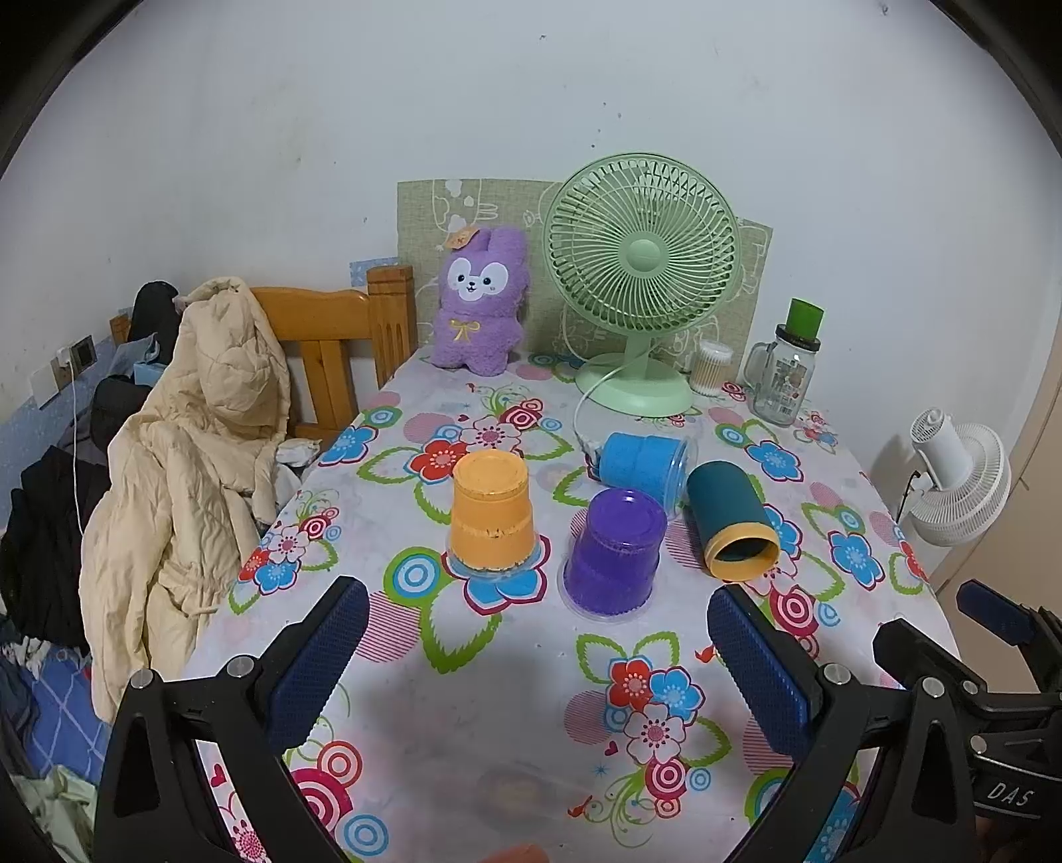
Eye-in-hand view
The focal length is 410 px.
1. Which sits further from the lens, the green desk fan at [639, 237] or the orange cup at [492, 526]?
the green desk fan
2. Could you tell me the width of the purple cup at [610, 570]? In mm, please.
58 mm
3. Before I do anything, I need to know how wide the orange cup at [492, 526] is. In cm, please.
5.7 cm
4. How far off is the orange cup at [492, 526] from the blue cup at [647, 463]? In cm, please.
15.2 cm
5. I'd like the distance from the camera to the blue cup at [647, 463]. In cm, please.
35.0 cm
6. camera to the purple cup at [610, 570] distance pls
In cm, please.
25.4 cm
